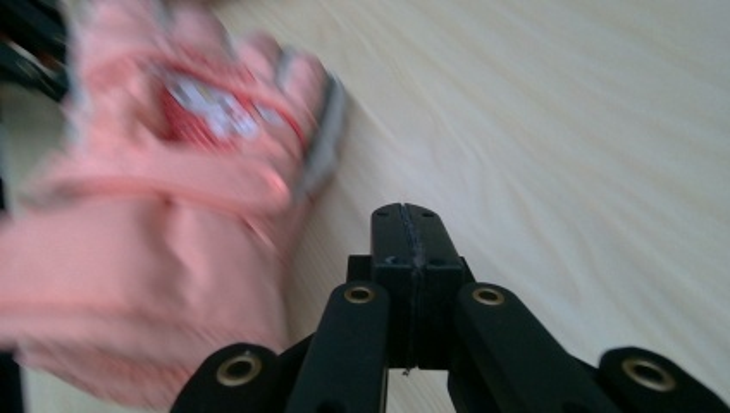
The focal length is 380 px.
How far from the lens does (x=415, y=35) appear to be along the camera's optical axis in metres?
0.276

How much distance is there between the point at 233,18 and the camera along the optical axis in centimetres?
32.1

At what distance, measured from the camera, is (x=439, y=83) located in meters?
0.248

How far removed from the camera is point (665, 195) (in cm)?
18.9

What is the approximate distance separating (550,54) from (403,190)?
5.65 inches

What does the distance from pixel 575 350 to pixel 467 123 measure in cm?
13.5

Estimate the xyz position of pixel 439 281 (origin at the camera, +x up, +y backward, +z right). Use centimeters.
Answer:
(-1.5, -7.4, 1.5)

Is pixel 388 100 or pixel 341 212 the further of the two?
pixel 388 100

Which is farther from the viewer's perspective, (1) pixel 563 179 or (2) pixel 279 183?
(1) pixel 563 179

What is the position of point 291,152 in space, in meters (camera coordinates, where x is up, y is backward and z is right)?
(0.027, -0.188, -0.036)

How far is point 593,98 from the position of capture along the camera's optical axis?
226mm

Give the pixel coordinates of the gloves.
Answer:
[154, 214]

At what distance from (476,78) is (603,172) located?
9.8 cm

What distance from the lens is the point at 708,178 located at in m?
0.191

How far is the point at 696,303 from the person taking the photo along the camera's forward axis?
16.3 cm

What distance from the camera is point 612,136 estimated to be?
21.0 cm

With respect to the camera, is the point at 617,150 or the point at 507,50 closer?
the point at 617,150

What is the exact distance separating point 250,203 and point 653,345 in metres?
0.181
